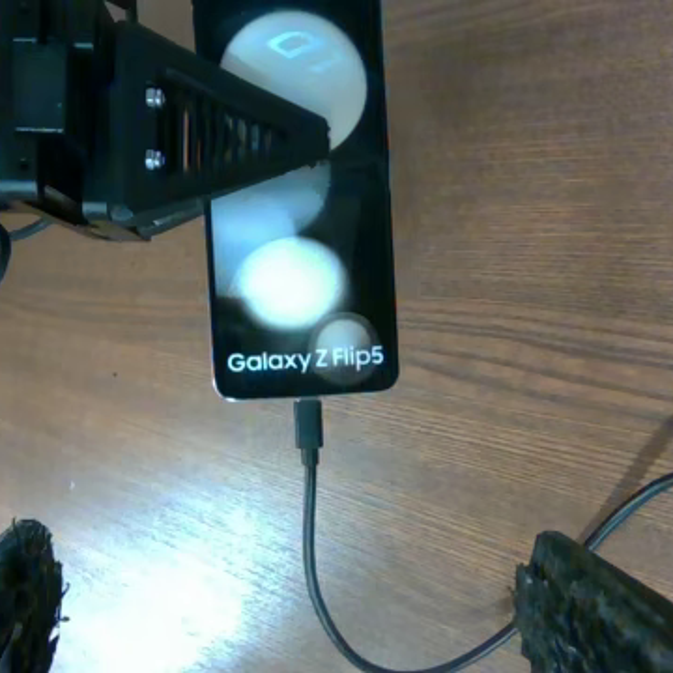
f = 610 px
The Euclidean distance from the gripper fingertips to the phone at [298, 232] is 15 cm.
